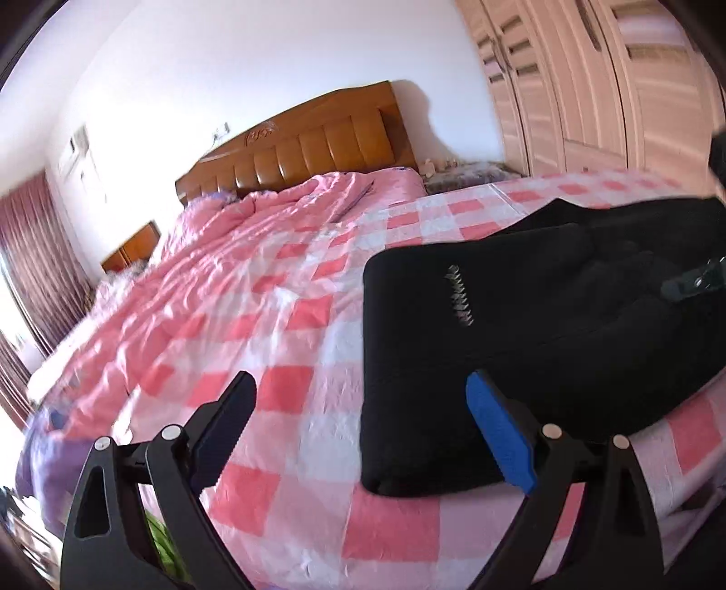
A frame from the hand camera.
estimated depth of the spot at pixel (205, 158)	1.619 m.
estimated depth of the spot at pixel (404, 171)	1.303 m.
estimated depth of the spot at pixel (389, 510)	0.132 m.
